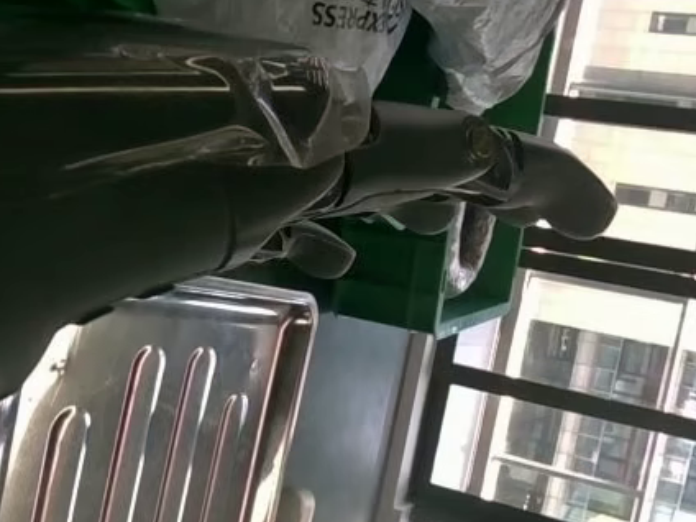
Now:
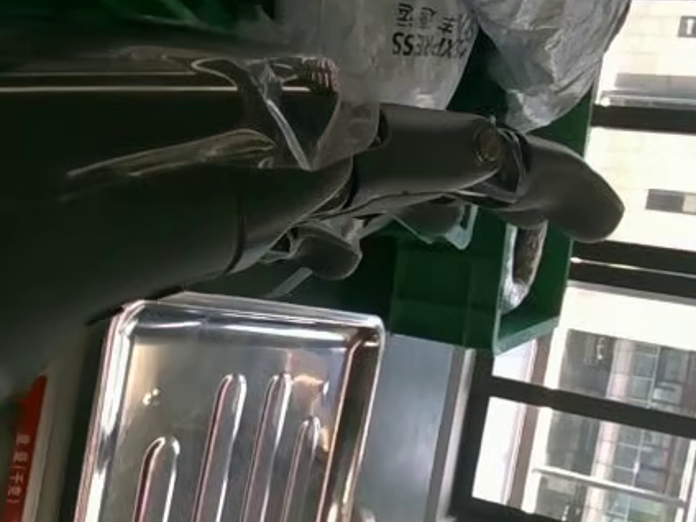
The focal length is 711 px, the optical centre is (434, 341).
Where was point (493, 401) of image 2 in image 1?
[453, 388]
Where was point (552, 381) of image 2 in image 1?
[514, 370]
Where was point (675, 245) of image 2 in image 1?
[638, 238]
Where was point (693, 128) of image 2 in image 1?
[660, 123]
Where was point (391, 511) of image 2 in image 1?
[334, 492]
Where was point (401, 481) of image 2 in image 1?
[345, 463]
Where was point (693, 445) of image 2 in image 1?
[651, 436]
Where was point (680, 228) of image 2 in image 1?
[643, 222]
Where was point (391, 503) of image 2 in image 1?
[334, 484]
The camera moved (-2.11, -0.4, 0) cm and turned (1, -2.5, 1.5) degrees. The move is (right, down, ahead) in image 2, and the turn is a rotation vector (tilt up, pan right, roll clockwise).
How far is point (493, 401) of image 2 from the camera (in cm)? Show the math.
Match in image 1: (453, 388)
Lens distortion: small
Without the rotation = (453, 388) rotated by (-1, 2.5, -1.5) degrees = (486, 400)
Disparity in x = 486 - 493 = -7 px, too small to triangulate
Estimated depth ≈ 235.1 cm
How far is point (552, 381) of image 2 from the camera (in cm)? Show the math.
Match in image 1: (514, 370)
Lens distortion: small
Without the rotation = (514, 370) rotated by (-1, 2.5, -1.5) degrees = (547, 380)
Disparity in x = 547 - 552 = -5 px, too small to triangulate
Estimated depth ≈ 229.1 cm
